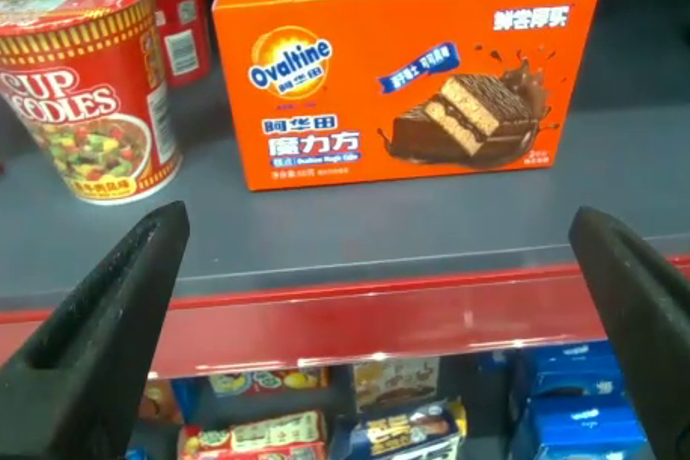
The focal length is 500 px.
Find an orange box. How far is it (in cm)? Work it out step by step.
Location: (403, 71)
Opposite edges: (227, 87), (580, 59)
Size in pixels = sqrt((580 - 227)^2 + (87 - 59)^2) = 354 px
Real size ≈ 17.1 cm
Depth = focal length * real size / size in pixels = 500 * 17.1 / 354 = 24.2 cm
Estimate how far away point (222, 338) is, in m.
0.242
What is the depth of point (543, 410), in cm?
48.6
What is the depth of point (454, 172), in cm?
28.1
